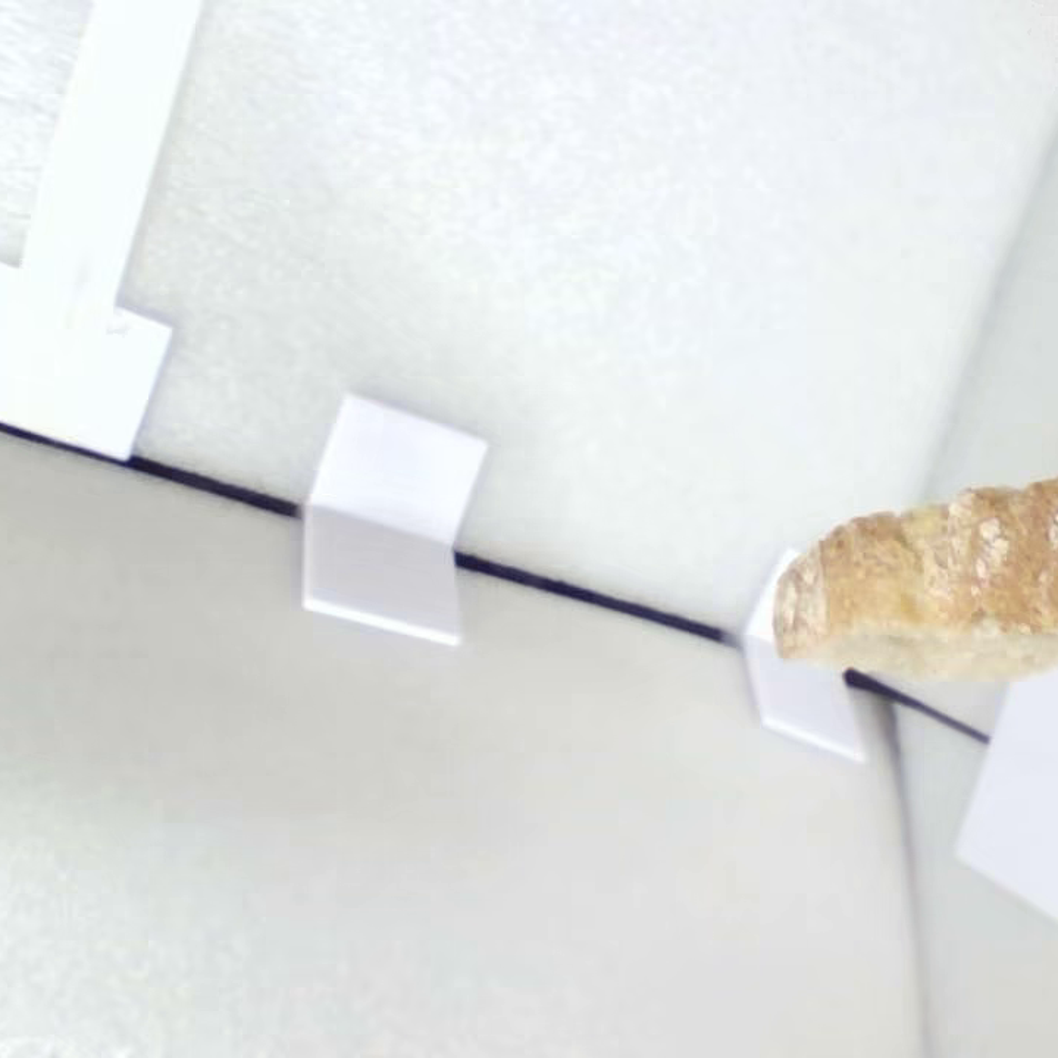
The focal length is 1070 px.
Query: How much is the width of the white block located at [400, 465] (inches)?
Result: ~3 inches
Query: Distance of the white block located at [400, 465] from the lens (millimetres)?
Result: ~513 millimetres
